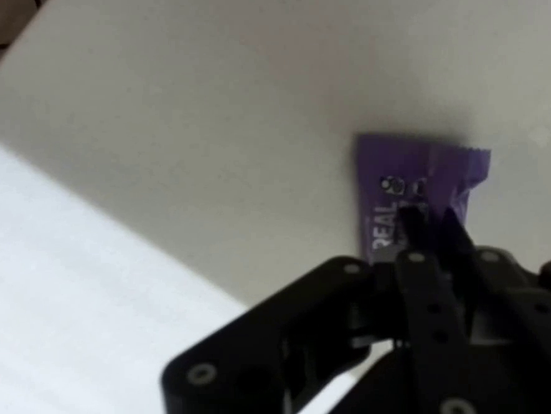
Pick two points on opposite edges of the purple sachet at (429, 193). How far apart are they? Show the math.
Real size: about 4.2 cm
Edges: (357, 198), (470, 191)
Apparent size = sqrt((470 - 357)^2 + (198 - 191)^2) = 113 px
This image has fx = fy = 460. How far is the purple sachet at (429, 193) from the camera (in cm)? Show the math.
Distance from the camera = focal length * real size / apparent size = 460 * 4.2 / 113 = 17.1 cm
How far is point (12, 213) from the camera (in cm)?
17.4
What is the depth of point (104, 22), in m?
0.149
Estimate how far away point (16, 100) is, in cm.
15.7
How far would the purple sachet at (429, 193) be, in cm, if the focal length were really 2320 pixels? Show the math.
Distance from the camera = focal length * real size / apparent size = 2320 * 4.2 / 113 = 86.2 cm
